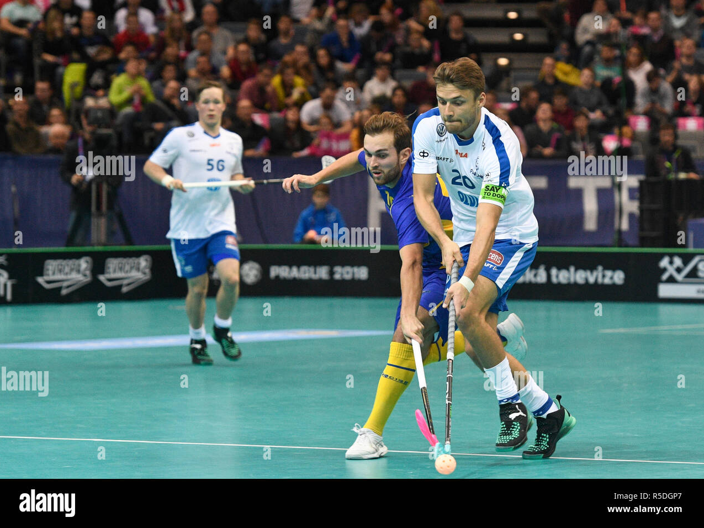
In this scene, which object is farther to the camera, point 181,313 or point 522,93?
point 522,93

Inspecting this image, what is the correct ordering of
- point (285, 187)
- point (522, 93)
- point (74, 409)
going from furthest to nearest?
point (522, 93), point (74, 409), point (285, 187)

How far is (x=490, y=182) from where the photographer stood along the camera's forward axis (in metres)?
5.87

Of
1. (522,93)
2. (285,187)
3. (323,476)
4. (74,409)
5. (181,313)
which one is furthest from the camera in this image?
(522,93)

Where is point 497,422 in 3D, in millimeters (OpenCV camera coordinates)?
(870, 948, 7149)

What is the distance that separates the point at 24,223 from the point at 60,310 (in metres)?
1.41

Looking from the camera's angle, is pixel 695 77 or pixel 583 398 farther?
pixel 695 77

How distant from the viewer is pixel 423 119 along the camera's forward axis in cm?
609

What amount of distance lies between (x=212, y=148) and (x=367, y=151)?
424cm

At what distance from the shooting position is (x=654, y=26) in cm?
1911

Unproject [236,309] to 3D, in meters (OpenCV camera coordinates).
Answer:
(-1.41, 0.55, 14.58)

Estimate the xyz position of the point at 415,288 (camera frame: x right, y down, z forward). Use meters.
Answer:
(0.33, 0.13, 6.13)

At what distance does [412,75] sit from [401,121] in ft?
42.2

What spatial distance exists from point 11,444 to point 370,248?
32.6 ft

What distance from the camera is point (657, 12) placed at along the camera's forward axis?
1930cm

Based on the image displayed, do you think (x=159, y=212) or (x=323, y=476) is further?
(x=159, y=212)

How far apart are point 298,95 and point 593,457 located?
1243cm

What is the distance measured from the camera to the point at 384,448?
20.1ft

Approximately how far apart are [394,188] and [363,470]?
5.16ft

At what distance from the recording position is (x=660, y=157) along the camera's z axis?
50.7 feet

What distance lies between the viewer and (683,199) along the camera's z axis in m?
15.0

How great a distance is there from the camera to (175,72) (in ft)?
56.5

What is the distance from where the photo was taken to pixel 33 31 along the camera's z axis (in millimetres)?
17963
